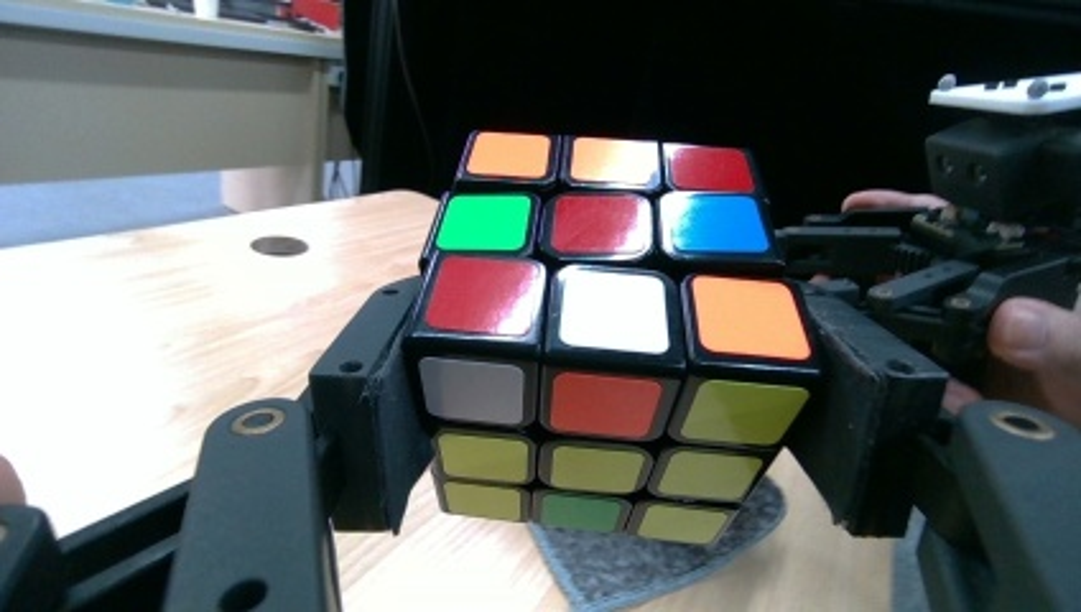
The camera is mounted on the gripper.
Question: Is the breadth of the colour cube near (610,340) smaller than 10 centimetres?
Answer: Yes

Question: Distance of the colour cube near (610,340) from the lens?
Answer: Around 8.0 centimetres.

